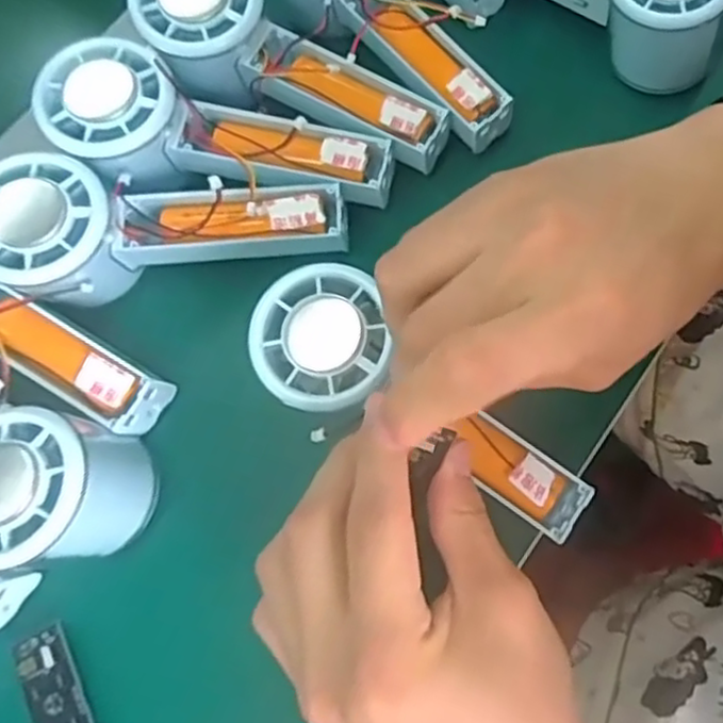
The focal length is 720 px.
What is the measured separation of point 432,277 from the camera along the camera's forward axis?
0.22 metres

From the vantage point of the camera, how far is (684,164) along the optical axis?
0.738 feet

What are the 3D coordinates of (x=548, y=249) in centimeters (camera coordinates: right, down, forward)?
(5.5, -3.3, 19.9)

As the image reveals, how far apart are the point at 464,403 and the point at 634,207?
8.6 cm

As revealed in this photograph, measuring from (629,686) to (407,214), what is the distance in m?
0.33

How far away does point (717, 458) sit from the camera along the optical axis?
0.47 metres

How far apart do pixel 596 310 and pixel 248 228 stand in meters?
0.19

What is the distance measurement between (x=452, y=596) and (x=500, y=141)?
0.23 metres

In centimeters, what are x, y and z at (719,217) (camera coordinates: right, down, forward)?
(12.2, -4.9, 22.0)

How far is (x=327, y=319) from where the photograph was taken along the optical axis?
289 mm

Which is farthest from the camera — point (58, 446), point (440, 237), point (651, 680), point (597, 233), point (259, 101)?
point (651, 680)

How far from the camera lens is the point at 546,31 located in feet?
1.15

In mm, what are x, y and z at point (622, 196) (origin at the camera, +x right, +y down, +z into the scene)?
(85, -54, 215)

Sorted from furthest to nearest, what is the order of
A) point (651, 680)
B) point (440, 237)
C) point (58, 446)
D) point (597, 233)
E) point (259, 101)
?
point (651, 680)
point (259, 101)
point (58, 446)
point (440, 237)
point (597, 233)

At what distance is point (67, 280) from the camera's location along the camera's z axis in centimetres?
33.4

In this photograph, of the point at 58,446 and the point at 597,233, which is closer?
the point at 597,233

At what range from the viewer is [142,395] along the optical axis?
0.34 m

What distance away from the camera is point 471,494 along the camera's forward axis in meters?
0.26

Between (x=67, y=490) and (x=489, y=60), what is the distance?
270mm

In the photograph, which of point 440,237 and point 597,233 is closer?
point 597,233

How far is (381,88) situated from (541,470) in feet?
0.63

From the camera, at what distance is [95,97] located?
1.082 ft

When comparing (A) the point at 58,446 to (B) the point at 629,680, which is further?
(B) the point at 629,680
